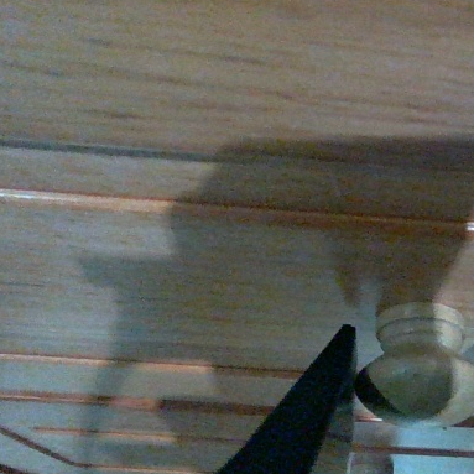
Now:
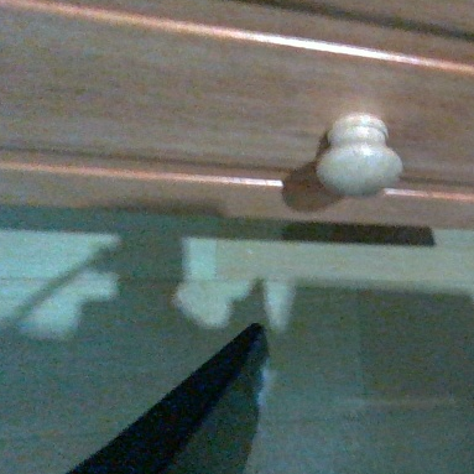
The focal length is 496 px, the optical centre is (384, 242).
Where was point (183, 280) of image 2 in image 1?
out of view
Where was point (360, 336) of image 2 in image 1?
out of view
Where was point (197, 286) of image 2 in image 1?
out of view
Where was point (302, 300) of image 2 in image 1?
out of view
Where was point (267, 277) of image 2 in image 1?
out of view
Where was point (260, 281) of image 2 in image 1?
out of view
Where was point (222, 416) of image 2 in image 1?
on the gripper
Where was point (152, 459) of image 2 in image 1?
on the gripper
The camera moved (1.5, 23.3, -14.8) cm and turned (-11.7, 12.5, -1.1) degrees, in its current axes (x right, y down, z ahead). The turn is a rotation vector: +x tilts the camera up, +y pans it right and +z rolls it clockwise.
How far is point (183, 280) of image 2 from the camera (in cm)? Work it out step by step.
Same point in image 1: out of view, so can't triangulate
Depth by eye ≈ 43.6 cm
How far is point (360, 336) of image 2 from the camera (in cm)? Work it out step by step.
Same point in image 1: out of view, so can't triangulate
Depth by eye ≈ 45.9 cm
